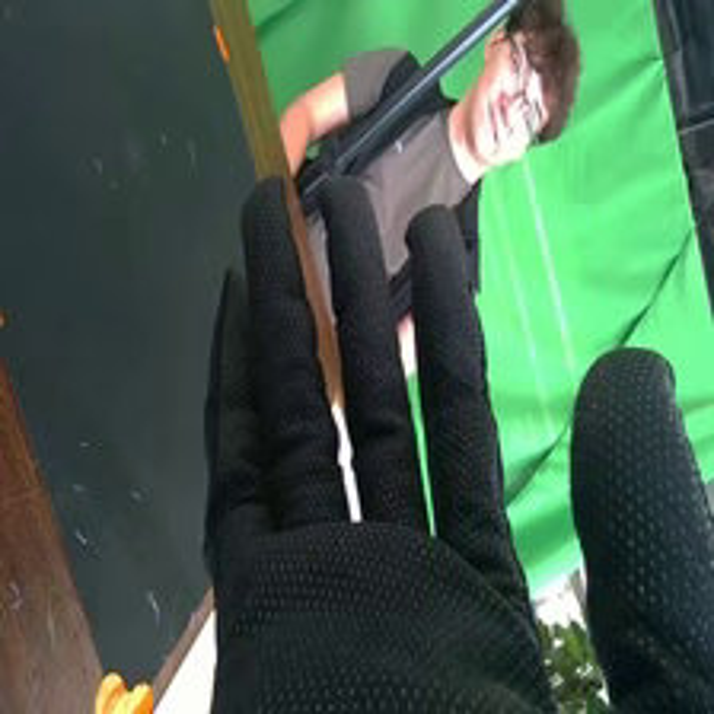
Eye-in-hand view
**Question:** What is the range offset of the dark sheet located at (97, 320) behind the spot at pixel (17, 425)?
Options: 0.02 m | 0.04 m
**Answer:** 0.04 m

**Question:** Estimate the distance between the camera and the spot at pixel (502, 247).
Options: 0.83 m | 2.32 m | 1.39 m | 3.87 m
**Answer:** 1.39 m

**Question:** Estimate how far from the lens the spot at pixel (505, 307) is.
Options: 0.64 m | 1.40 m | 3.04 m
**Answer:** 1.40 m

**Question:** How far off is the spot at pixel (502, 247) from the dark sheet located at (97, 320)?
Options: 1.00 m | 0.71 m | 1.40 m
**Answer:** 1.40 m

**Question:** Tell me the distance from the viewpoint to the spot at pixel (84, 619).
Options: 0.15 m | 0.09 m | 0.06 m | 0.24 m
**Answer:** 0.15 m

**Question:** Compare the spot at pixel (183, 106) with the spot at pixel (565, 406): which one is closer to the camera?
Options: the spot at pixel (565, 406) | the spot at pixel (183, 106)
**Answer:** the spot at pixel (183, 106)

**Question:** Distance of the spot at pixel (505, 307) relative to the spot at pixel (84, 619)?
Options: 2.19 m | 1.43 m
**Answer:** 1.43 m

